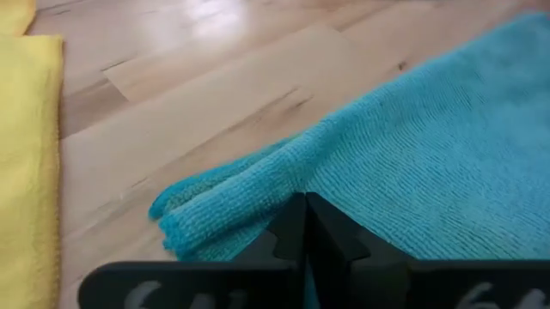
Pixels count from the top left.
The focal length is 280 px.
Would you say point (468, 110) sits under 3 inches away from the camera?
no

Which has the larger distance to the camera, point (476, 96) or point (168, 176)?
point (476, 96)

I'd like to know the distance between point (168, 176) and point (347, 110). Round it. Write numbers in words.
three inches

